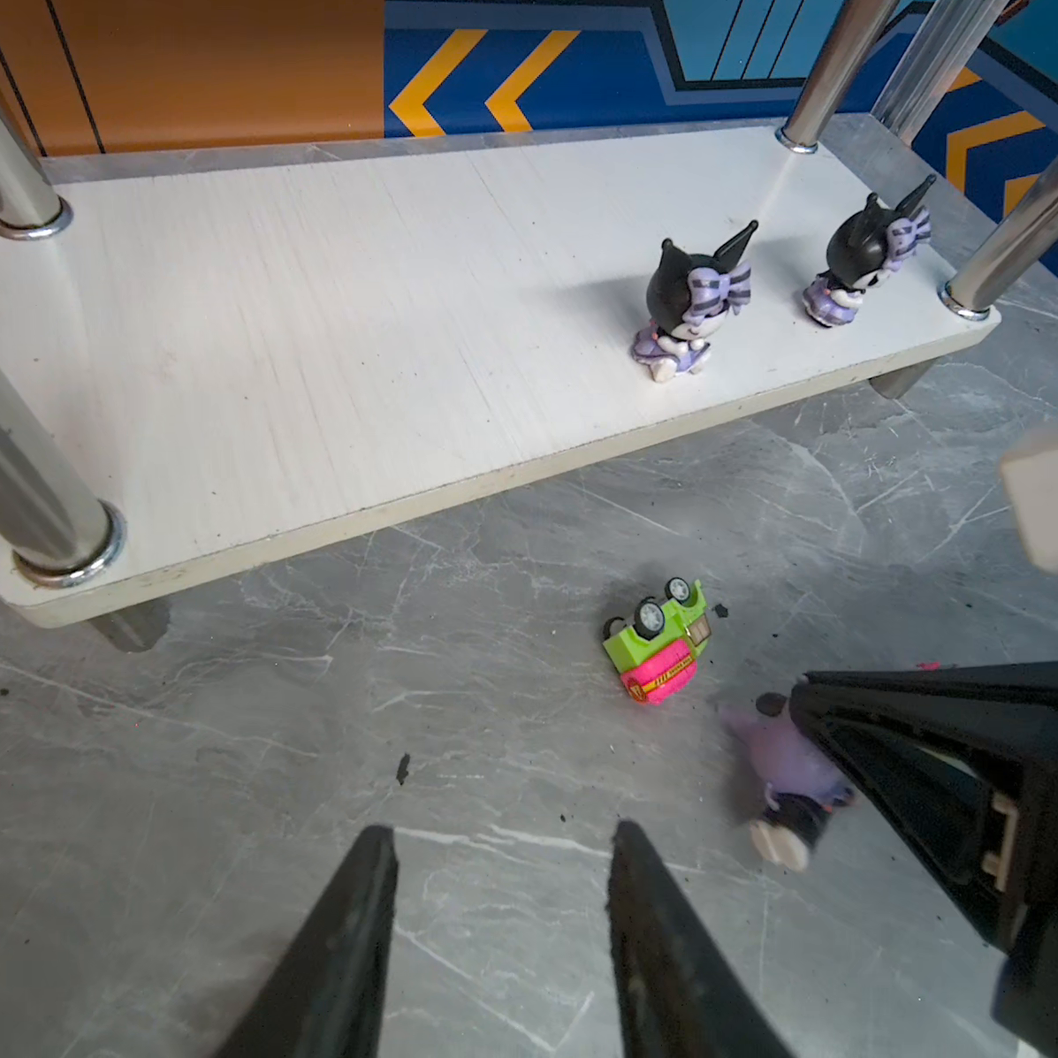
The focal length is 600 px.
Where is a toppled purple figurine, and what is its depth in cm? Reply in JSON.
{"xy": [702, 286], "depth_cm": 23.3}
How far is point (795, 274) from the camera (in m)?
0.337
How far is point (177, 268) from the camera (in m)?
0.258
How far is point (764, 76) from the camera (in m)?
0.590
